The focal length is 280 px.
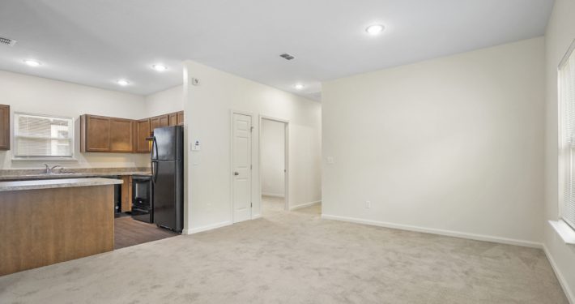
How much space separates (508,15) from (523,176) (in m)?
1.98

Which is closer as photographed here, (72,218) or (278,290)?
(278,290)

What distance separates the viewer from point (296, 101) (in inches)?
253

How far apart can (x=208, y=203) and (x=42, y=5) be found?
3100 millimetres

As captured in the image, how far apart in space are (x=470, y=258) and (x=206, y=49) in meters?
4.22

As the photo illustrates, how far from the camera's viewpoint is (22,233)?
2.83m

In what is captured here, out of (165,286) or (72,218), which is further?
(72,218)

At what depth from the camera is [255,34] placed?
345cm

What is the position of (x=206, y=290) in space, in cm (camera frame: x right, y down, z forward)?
(-70, 119, 238)

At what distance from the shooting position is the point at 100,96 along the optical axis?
20.0ft

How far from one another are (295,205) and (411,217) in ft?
8.53

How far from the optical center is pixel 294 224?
480 centimetres

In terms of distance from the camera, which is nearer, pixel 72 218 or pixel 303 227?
pixel 72 218

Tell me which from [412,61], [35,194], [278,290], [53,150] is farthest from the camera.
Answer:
[53,150]

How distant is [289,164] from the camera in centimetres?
613

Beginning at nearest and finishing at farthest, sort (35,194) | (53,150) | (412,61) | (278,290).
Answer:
(278,290) < (35,194) < (412,61) < (53,150)

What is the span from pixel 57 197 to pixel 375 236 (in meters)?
4.01

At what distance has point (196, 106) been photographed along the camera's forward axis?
4.38 metres

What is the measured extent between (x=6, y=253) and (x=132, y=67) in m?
3.14

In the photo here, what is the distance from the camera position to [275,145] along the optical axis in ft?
29.5

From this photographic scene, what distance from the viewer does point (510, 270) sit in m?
2.80

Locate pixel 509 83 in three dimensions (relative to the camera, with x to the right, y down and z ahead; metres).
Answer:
(2.94, -0.91, 3.67)

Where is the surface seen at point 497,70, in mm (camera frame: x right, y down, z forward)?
(2844, -1096, 3760)
